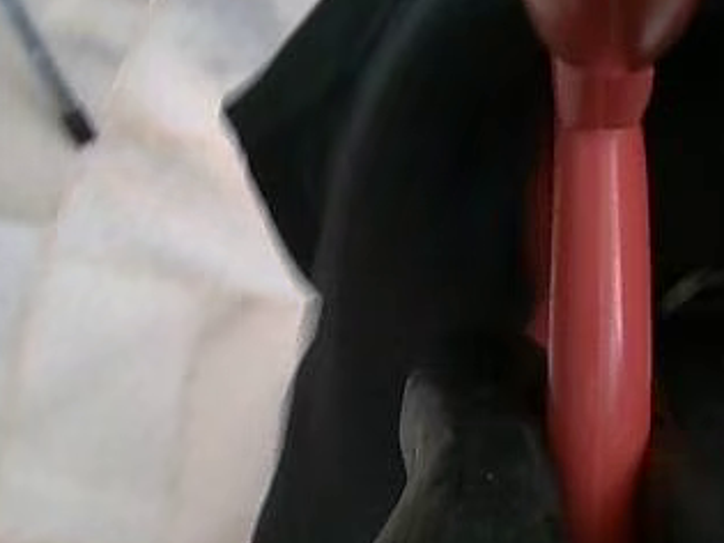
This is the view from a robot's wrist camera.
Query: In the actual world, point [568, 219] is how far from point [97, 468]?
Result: 78 centimeters.
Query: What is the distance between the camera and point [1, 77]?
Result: 98 centimeters.
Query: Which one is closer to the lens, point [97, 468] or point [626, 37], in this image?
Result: Point [626, 37].
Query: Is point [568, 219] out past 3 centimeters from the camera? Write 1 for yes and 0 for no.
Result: 1
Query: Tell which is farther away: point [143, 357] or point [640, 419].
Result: Point [143, 357].
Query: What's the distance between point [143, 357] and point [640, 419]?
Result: 81 centimeters.
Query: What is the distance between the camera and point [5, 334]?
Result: 86 centimeters.
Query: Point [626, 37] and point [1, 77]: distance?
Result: 99 centimeters.
